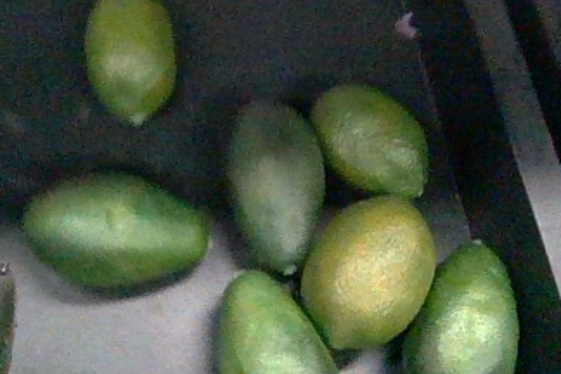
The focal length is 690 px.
The remaining forward travel before the fingers are even with the black divider at column 466, row 108 is 0.29 meters.
To center on the black divider at column 466, row 108, the arm must translate right.
